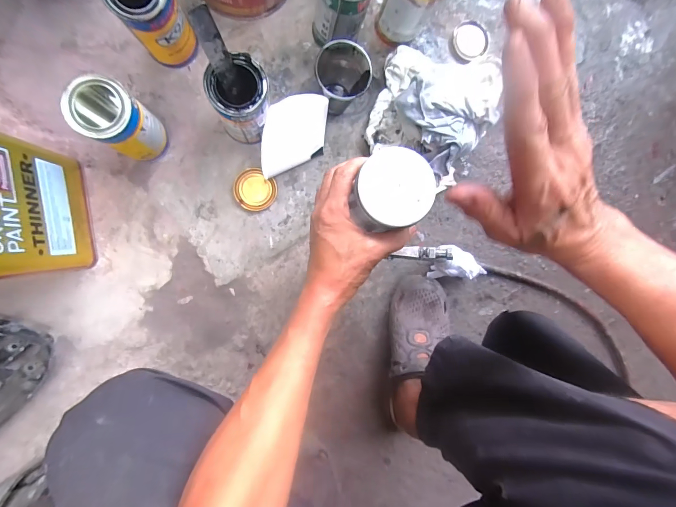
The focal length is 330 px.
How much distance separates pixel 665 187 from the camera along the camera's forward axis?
25.91 inches

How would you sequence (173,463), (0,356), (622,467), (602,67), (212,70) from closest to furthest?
(622,467) < (173,463) < (212,70) < (0,356) < (602,67)

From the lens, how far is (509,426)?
0.945 ft

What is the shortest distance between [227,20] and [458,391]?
0.615 m

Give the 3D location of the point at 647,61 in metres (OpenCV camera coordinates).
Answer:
(0.580, -0.361, 0.625)

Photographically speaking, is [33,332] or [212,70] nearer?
[212,70]

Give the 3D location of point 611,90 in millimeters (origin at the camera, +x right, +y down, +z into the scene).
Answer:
(506, -301, 615)

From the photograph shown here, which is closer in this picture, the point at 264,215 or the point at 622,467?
the point at 622,467

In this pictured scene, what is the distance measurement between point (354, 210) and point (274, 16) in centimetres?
39.3

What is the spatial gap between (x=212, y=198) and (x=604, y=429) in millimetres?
519

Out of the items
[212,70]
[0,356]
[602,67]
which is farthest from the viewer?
[602,67]

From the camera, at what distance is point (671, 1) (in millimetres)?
614

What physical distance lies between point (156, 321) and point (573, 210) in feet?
1.799

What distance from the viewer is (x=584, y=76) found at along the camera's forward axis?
1.979 feet

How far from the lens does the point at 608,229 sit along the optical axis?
247 mm

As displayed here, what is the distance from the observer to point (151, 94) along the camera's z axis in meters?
0.507

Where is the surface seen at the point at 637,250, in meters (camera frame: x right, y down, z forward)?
(0.222, -0.003, 0.247)

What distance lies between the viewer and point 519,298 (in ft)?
2.081

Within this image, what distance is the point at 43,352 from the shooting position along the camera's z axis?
459 mm

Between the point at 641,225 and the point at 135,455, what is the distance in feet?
2.959

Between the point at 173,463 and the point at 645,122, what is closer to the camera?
the point at 173,463

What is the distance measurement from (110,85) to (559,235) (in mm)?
482

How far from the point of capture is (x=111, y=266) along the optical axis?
1.675ft
